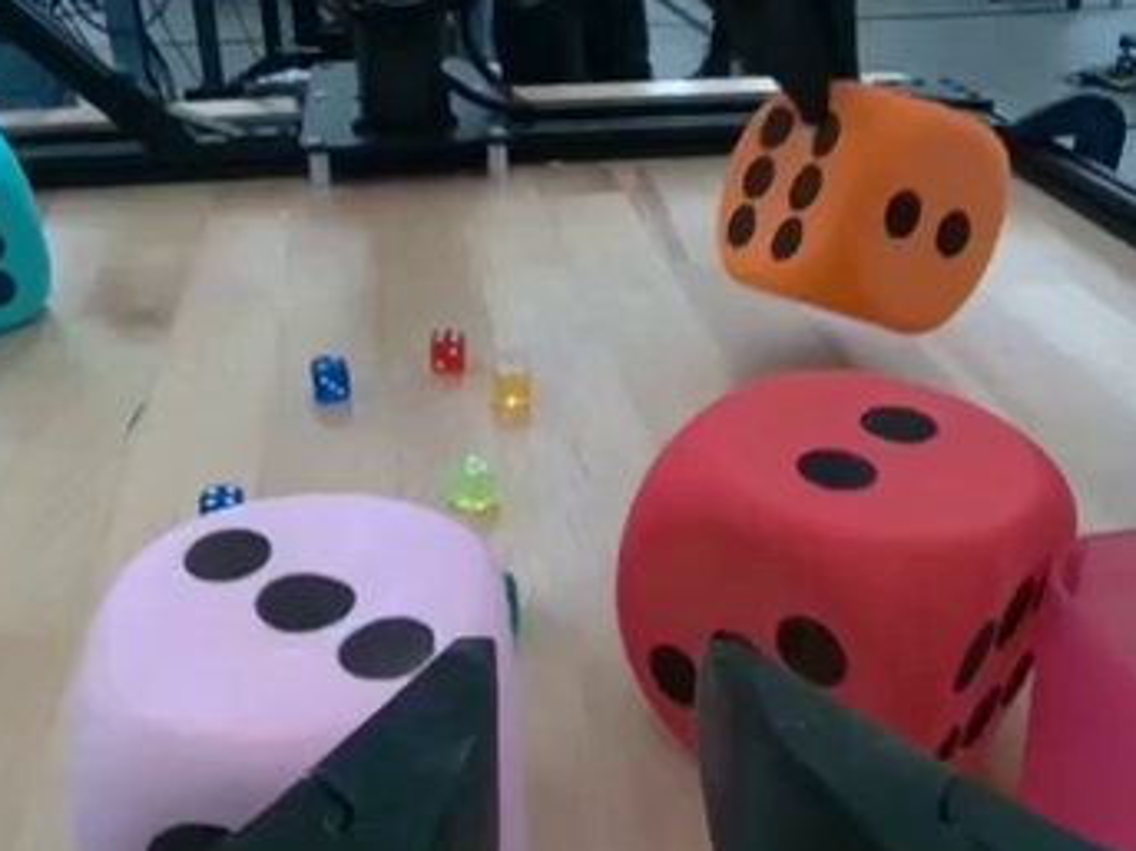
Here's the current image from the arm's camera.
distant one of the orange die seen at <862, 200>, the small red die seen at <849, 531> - the orange die
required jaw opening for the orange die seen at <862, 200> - 104 mm
